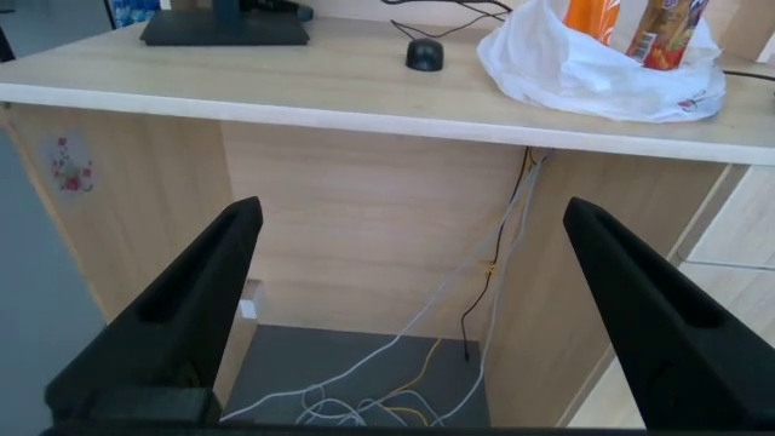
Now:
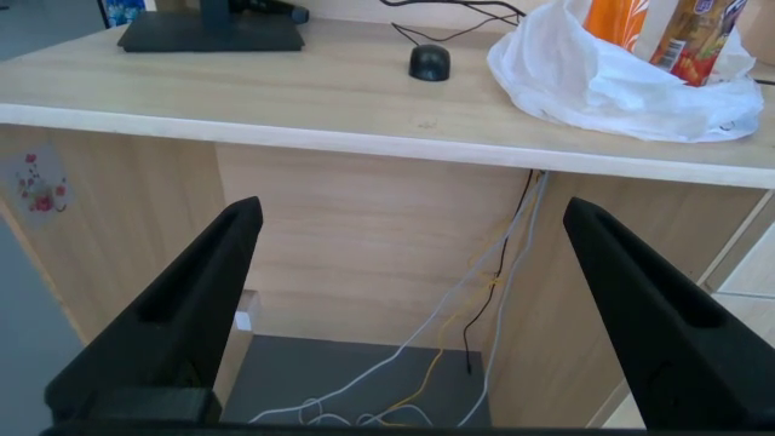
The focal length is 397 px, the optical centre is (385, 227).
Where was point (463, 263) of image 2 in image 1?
[459, 252]
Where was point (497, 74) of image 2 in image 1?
[485, 64]
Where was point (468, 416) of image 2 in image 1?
[465, 399]
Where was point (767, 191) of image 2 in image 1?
[726, 166]
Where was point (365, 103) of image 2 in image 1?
[365, 89]
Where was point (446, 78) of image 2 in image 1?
[439, 68]
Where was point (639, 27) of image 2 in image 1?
[613, 20]
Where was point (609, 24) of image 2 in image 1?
[586, 18]
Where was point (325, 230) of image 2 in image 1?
[327, 220]
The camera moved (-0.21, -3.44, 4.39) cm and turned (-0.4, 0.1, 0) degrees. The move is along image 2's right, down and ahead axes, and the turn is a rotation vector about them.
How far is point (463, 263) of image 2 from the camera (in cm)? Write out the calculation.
Match in image 1: (459, 252)
Lens distortion: small
Corrected for the turn = (459, 252) rotated by (0.4, -0.1, 0) degrees = (458, 249)
Shift in y = 249 - 263 = -14 px
Pixels from centre = 249 - 227 = 22 px
Depth = (focal length · move down - pixels from centre · move ahead) / shift = (397 · (-3.44) - 22 · 4.39) / (-14) = (-1365.68 - 96.58) / (-14) = -1462.26 / (-14) = 104.4 cm
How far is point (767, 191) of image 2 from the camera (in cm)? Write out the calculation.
Match in image 1: (726, 166)
Lens distortion: small
Corrected for the turn = (726, 166) rotated by (0.4, -0.1, 0) degrees = (725, 163)
Shift in x = 725 - 767 = -42 px
Pixels from centre = 725 - 385 = 340 px
Depth = (focal length · move right - pixels from centre · move ahead) / shift = (397 · (-0.21) - 340 · 4.39) / (-42) = (-83.37 - 1492.6) / (-42) = -1575.97 / (-42) = 37.5 cm
